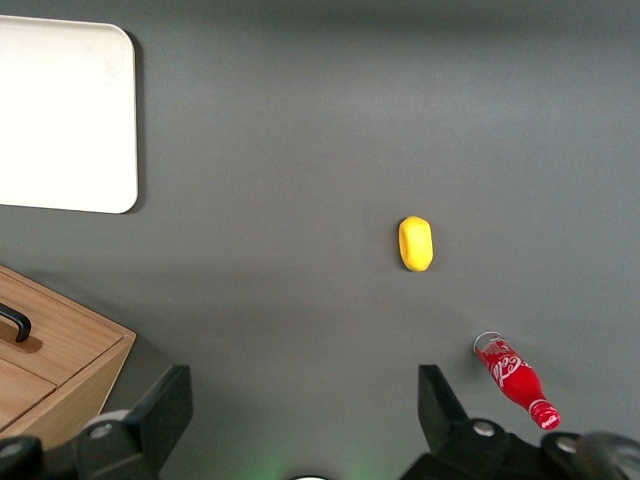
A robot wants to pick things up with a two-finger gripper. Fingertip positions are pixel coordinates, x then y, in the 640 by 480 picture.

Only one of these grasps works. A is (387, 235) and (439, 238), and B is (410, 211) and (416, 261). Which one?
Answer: A

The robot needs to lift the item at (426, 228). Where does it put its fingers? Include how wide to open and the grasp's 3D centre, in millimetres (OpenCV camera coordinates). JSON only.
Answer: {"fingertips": [[392, 244], [435, 239]], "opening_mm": 64, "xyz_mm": [133, 3, 576]}

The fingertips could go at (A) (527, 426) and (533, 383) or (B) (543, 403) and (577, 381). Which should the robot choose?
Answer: A

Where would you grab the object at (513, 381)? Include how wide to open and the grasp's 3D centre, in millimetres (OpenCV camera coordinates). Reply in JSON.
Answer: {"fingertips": [[516, 412], [549, 389]], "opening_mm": 48, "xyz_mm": [256, 198, 470]}

